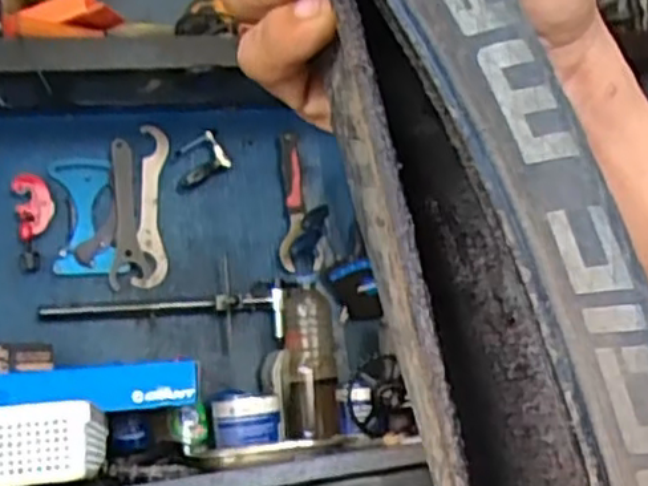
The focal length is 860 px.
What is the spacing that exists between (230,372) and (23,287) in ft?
1.143

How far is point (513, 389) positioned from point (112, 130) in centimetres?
123.9

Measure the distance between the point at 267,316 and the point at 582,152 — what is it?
119.7cm

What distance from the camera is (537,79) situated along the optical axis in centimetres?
23.2

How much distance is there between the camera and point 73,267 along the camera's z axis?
1328 millimetres

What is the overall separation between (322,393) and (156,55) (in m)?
0.562

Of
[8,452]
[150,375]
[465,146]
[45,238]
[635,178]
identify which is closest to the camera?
[465,146]

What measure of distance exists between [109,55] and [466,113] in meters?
1.073

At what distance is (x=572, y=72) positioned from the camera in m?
0.270

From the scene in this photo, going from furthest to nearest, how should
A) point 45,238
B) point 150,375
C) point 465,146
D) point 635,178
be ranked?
point 45,238
point 150,375
point 635,178
point 465,146

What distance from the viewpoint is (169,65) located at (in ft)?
4.143

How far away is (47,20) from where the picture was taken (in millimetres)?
1174

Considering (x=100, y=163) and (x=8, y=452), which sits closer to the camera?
(x=8, y=452)

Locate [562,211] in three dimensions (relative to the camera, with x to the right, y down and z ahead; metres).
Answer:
(0.062, -0.008, 0.227)

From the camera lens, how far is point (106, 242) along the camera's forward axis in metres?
1.353

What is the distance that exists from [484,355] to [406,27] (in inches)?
3.89

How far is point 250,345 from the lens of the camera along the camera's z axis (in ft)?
4.556

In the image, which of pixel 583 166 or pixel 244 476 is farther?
pixel 244 476

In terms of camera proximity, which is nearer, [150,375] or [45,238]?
[150,375]

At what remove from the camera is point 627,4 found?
1.567 meters

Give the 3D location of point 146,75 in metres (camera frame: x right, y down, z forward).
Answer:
(-0.265, -0.251, 1.272)

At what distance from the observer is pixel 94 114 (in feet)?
4.509

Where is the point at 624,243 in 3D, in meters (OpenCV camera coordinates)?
(0.079, 0.000, 0.229)
